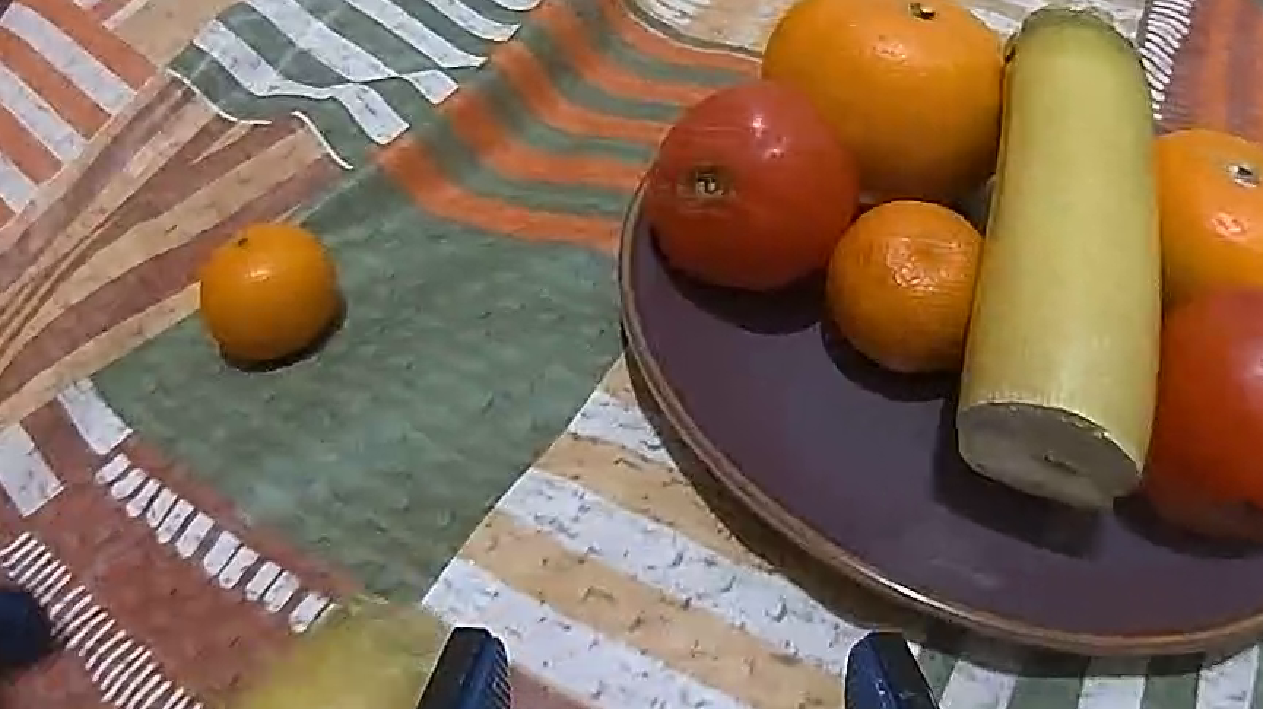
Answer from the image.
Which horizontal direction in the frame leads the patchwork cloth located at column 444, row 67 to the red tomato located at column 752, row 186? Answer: right
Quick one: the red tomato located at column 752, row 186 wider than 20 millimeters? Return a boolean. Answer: true
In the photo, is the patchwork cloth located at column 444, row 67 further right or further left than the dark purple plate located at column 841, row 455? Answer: left
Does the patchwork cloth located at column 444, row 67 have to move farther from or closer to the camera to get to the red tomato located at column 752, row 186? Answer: closer
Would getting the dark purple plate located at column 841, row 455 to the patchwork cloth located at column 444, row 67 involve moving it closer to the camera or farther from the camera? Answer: farther
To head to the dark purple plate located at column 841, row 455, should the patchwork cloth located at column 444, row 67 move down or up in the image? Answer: down
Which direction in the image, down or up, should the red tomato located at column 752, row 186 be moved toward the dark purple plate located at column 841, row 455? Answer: down
